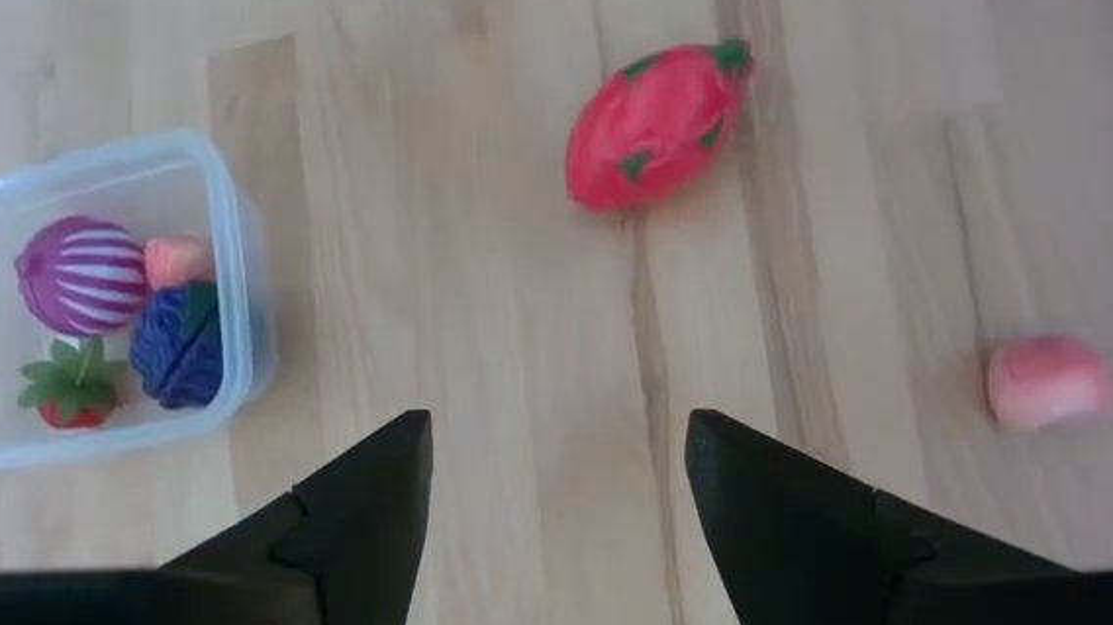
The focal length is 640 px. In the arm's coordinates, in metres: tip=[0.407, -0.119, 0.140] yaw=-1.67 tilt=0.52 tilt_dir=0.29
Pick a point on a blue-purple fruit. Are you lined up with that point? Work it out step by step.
Blue-purple fruit: pixel (175, 343)
Going straight down, the gripper lands at: (614, 428)
Error right in the picture ≈ -0.165 m
Error up in the picture ≈ 0.033 m
Picture right, in the arm's axes = (cos(yaw), sin(yaw)) = (cos(-1.67), sin(-1.67)) = (-0.099, -0.995)
Picture up, in the arm's axes = (-sin(yaw), cos(yaw)) = (0.995, -0.099)
Move = error right × picture right + error up × picture up = -0.165 × (-0.099, -0.995) + 0.033 × (0.995, -0.099) = (0.049, 0.161) m
New position = tip + move = (0.407, -0.119) + (0.049, 0.161) = (0.456, 0.042) m
Length of the move = √(0.049² + 0.161²) = 0.168 m
Lined up (within 0.02 m)? 0.168 ≥ 0.02, so no
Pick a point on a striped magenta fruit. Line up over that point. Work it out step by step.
Striped magenta fruit: pixel (81, 275)
Going straight down, the gripper lands at: (614, 428)
Error right in the picture ≈ -0.222 m
Error up in the picture ≈ 0.065 m
Picture right, in the arm's axes = (cos(yaw), sin(yaw)) = (cos(-1.67), sin(-1.67)) = (-0.099, -0.995)
Picture up, in the arm's axes = (-sin(yaw), cos(yaw)) = (0.995, -0.099)
Move = error right × picture right + error up × picture up = -0.222 × (-0.099, -0.995) + 0.065 × (0.995, -0.099) = (0.087, 0.214) m
New position = tip + move = (0.407, -0.119) + (0.087, 0.214) = (0.494, 0.095) m
Length of the move = √(0.087² + 0.214²) = 0.231 m
Lined up before moving (within 0.02 m)? 0.231 ≥ 0.02, so no
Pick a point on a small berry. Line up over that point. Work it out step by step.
Small berry: pixel (73, 388)
Going straight down, the gripper lands at: (614, 428)
Error right in the picture ≈ -0.237 m
Error up in the picture ≈ 0.018 m
Picture right, in the arm's axes = (cos(yaw), sin(yaw)) = (cos(-1.67), sin(-1.67)) = (-0.099, -0.995)
Picture up, in the arm's axes = (-sin(yaw), cos(yaw)) = (0.995, -0.099)
Move = error right × picture right + error up × picture up = -0.237 × (-0.099, -0.995) + 0.018 × (0.995, -0.099) = (0.041, 0.234) m
New position = tip + move = (0.407, -0.119) + (0.041, 0.234) = (0.448, 0.115) m
Length of the move = √(0.041² + 0.234²) = 0.238 m
Lined up before moving (within 0.02 m)? 0.238 ≥ 0.02, so no
